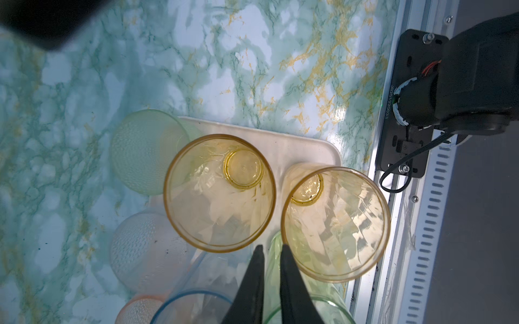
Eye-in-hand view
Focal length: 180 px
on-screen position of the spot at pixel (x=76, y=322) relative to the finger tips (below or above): below
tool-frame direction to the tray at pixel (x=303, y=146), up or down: down
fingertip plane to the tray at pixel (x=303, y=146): 18 centimeters
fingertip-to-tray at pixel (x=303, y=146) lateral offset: 5 centimeters right
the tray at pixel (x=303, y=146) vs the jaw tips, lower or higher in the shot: higher
